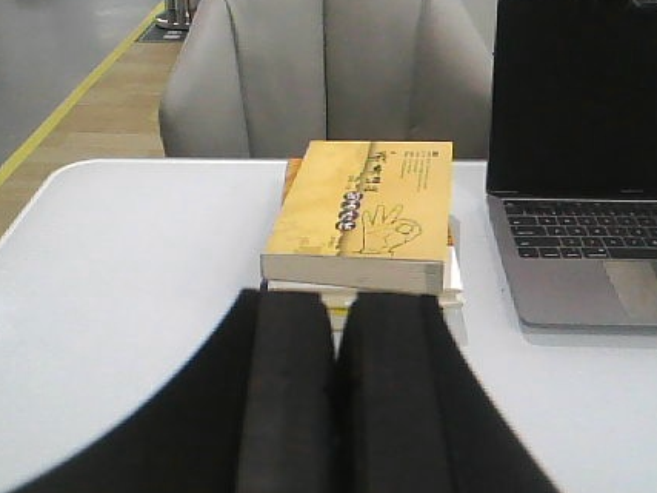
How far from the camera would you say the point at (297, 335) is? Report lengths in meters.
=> 0.105 meters.
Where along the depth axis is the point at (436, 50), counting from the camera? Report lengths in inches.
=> 41.2 inches.
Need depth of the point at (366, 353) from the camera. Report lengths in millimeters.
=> 99 millimeters.
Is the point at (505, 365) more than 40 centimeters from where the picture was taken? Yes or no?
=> Yes.
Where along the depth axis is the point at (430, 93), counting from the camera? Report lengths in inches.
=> 42.0 inches.
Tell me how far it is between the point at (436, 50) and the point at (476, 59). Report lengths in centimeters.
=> 6.1 centimeters.
